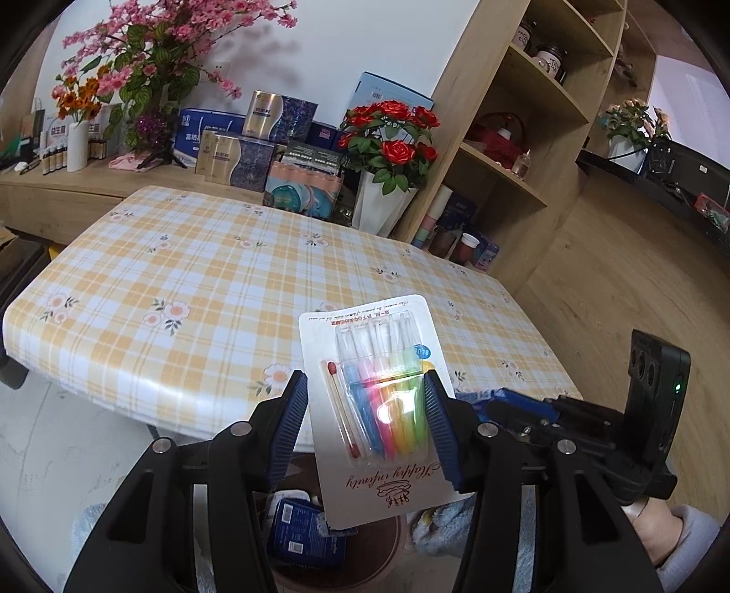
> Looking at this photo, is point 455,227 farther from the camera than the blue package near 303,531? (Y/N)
Y
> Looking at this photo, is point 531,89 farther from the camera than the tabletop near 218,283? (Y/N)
Y
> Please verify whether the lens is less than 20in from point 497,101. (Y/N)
N
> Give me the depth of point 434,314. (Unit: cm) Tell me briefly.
The estimated depth of point 434,314 from the camera is 57.5cm.
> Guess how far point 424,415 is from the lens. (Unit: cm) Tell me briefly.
In this image, the depth of point 424,415 is roughly 11.2cm.
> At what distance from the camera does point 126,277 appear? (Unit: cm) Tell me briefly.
Looking through the camera, point 126,277 is about 31.6cm away.
